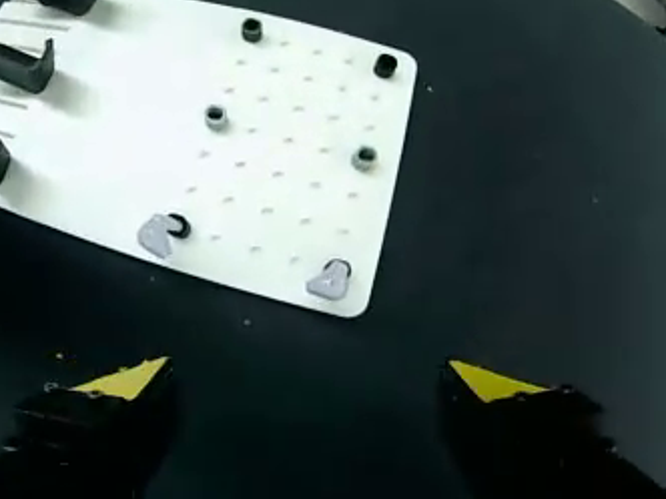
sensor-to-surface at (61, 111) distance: 8 inches
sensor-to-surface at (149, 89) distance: 8 inches
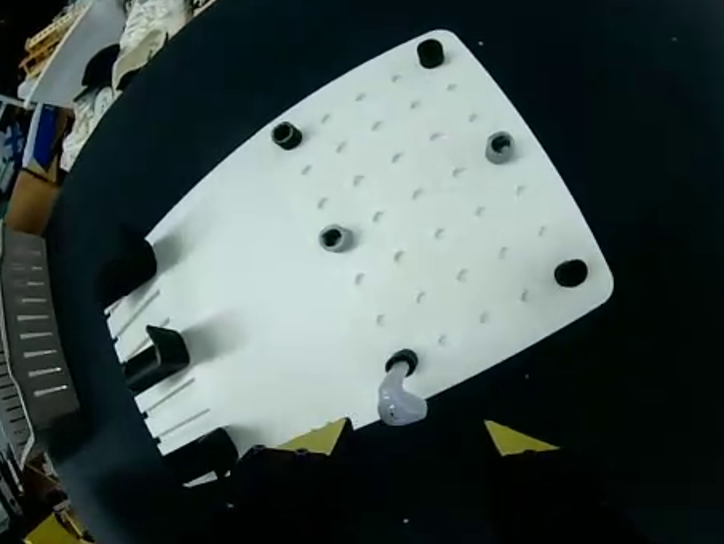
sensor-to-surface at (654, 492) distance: 4 inches
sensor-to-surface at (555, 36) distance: 5 inches
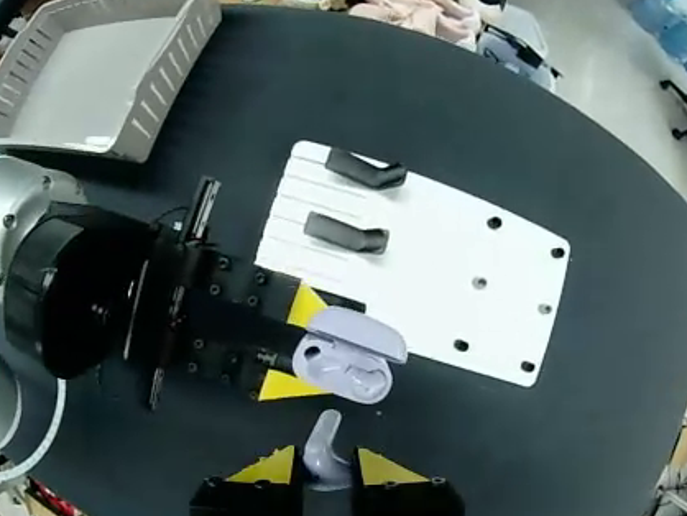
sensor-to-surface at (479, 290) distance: 12 inches
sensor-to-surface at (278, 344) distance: 12 inches
